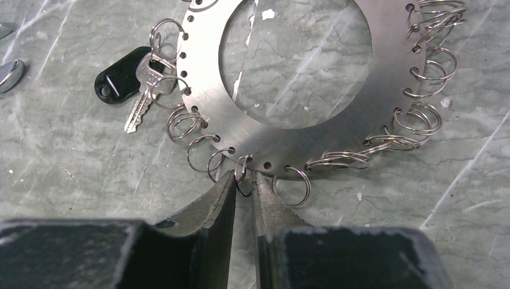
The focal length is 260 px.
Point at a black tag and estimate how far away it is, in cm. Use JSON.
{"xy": [117, 81], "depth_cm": 16.3}
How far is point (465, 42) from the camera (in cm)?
13.8
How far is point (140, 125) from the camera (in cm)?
16.8
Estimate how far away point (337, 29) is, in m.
0.148
